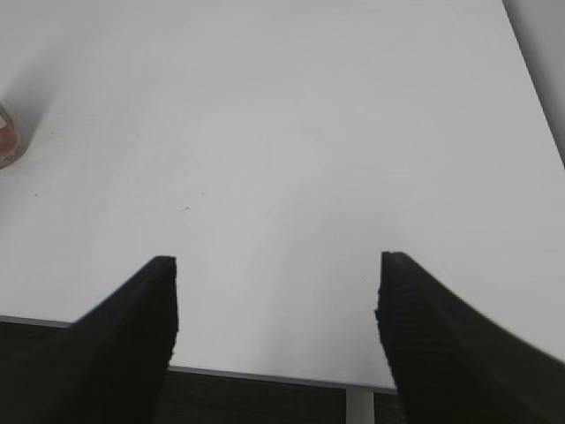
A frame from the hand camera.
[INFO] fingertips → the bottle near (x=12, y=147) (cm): 38
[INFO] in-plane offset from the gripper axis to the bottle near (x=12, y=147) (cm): 24 to the left, 5 down
